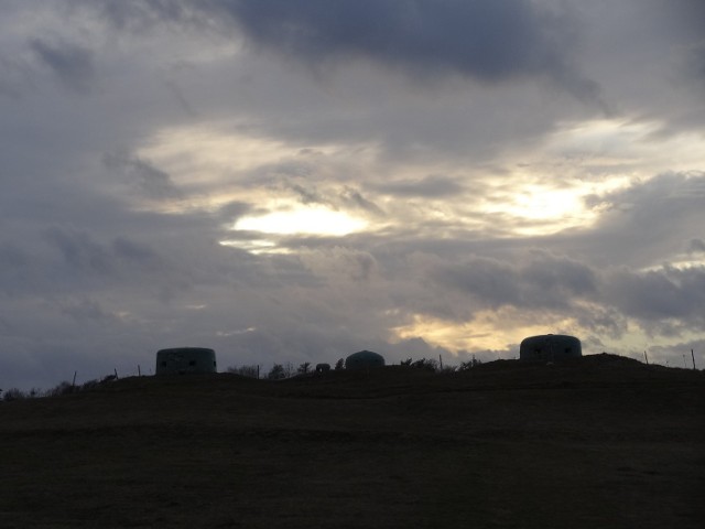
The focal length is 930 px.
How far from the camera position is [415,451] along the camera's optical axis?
2892cm

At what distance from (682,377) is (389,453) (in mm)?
23216

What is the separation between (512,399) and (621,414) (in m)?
4.98

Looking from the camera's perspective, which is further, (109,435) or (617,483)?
(109,435)

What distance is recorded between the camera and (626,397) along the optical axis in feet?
130

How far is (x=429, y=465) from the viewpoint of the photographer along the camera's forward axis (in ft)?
86.0

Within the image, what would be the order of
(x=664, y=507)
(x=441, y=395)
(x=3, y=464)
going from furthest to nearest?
1. (x=441, y=395)
2. (x=3, y=464)
3. (x=664, y=507)

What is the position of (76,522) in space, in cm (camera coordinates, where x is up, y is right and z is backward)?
(-534, -571, -1914)

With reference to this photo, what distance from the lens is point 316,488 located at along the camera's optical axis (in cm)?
2288

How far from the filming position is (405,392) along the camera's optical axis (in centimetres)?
4628

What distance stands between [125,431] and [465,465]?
46.1 ft

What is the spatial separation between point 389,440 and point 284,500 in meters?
10.0

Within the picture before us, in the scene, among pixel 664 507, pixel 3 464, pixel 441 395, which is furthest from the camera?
pixel 441 395

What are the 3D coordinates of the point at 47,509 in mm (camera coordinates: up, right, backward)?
(-5507, -6844, -20797)

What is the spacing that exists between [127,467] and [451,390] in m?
21.4

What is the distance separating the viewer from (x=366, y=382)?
2067 inches

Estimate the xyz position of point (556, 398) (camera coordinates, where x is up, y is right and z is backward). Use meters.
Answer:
(-5.79, 8.84, -40.03)

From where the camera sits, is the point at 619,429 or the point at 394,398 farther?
the point at 394,398

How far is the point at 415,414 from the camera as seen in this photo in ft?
126

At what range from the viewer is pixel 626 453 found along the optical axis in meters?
28.3

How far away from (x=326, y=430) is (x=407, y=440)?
363 centimetres

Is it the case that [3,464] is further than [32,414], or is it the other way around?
[32,414]

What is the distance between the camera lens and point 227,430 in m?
33.2
